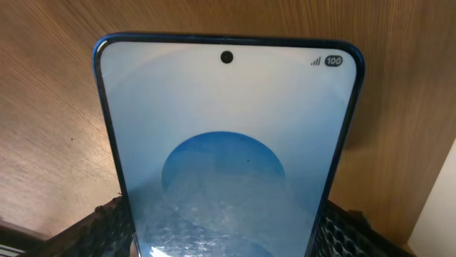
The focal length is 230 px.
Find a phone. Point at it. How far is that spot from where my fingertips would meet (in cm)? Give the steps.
Where the fingertips would meet: pixel (226, 211), depth ≈ 9.5 cm
Phone: pixel (229, 107), depth ≈ 7.0 cm
Ahead = object depth - fingertip depth = 7.0 - 9.5 = -2.5 cm
Right of the fingertips ≈ 0.1 cm
Down from the fingertips ≈ -4.0 cm
Straight-line distance = √(ahead² + right² + down²) = √((-2.5)² + 0.1² + (-4.0)²) = 4.7 cm
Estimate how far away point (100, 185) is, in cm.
32.7
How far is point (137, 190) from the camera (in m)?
0.084
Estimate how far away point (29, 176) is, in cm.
29.1
